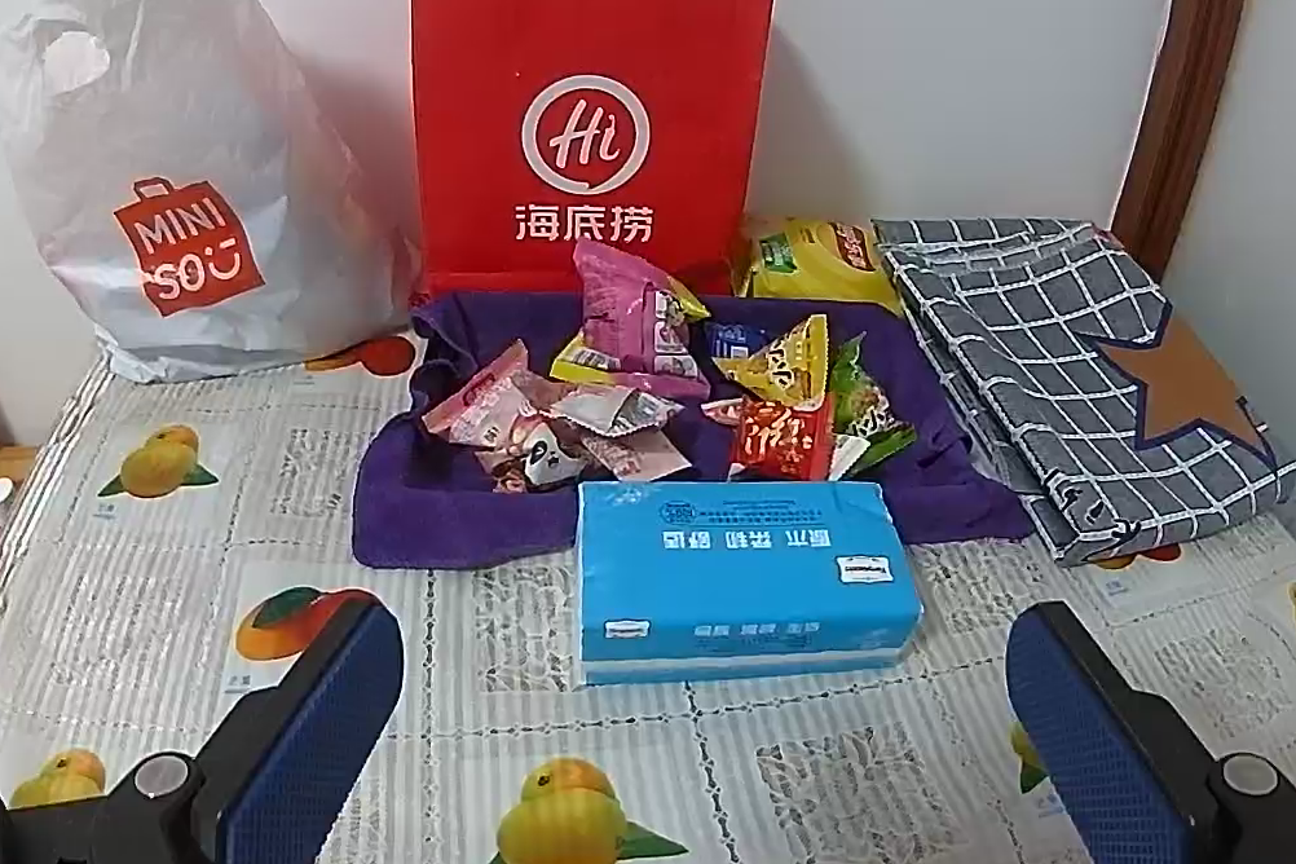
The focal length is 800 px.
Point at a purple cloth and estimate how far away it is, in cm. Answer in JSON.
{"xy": [427, 508], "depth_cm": 38.9}
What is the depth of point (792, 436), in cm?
43.7
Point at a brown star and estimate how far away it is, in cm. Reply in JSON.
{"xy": [1181, 386], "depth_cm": 56.1}
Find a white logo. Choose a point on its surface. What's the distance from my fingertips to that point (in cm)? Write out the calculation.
Where the fingertips would meet: pixel (703, 596), depth ≈ 13.1 cm
White logo: pixel (585, 141), depth ≈ 50.5 cm
Ahead = object depth - fingertip depth = 50.5 - 13.1 = 37.4 cm
Right of the fingertips ≈ -7.9 cm
Down from the fingertips ≈ -19.9 cm
Straight-line distance = sqrt(ahead^2 + right^2 + down^2) = sqrt(37.4^2 + (-7.9)^2 + (-19.9)^2) = 43.1 cm
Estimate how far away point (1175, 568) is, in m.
0.449
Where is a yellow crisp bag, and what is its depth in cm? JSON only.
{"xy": [793, 258], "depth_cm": 62.3}
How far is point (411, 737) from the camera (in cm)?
31.9
